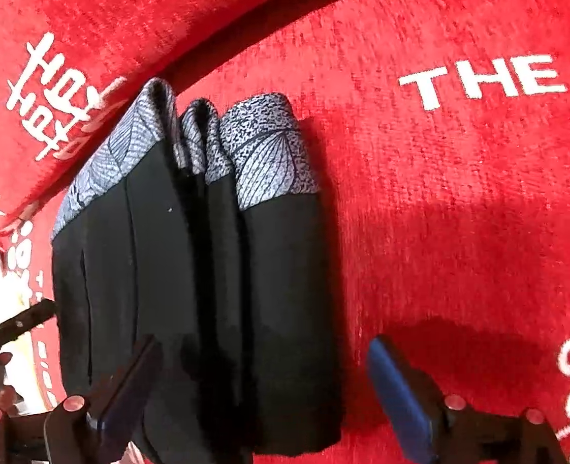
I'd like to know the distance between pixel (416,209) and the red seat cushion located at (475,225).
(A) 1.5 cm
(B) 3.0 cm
(B) 3.0 cm

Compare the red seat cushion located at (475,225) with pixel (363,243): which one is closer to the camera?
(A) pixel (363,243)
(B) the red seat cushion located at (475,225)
(B) the red seat cushion located at (475,225)

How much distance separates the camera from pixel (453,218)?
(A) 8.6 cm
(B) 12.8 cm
(B) 12.8 cm

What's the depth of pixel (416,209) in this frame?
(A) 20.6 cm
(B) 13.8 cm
(B) 13.8 cm

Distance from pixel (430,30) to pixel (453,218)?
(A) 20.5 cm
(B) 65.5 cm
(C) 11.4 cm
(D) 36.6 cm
(C) 11.4 cm

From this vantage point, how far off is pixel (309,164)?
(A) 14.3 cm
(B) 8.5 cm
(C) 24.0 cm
(A) 14.3 cm

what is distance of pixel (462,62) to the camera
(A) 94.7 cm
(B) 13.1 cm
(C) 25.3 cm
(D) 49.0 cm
(B) 13.1 cm

